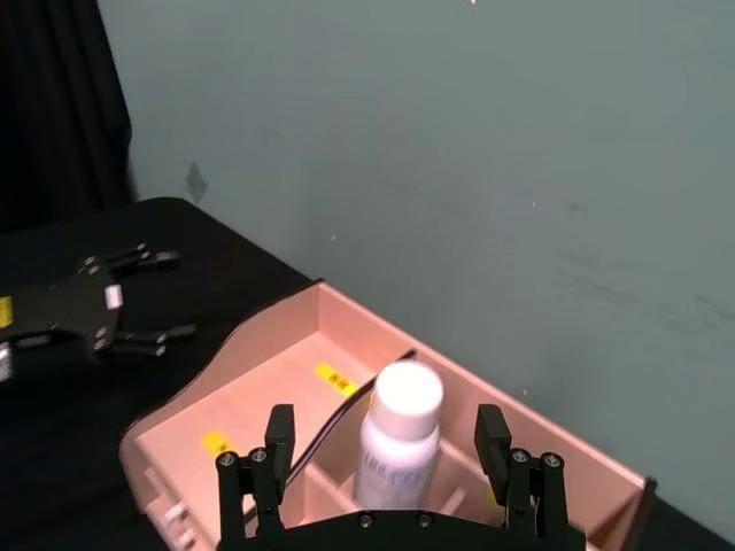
Q: how far away is the spot at (182, 529) from the camera in this shot
In cm, please. Reply in plain English.
A: 32.9 centimeters.
Q: The spot at (20, 433) vs the spot at (549, 68): how much deeper into the scene is the first? In cm, please. Reply in plain English.
A: Roughly 5.3 centimeters farther from the camera.
Q: Which is closer to the camera if you compare the spot at (567, 301) and the spot at (86, 24)? Reply in plain English.
A: The spot at (567, 301), I think.
Q: quick q: the spot at (198, 137) farther from cam than the spot at (479, 144)?
A: yes
Q: Quick check: how far is the spot at (182, 529) from the spot at (86, 24)? In cm, please. Reply in plain English.
A: 85.5 centimeters
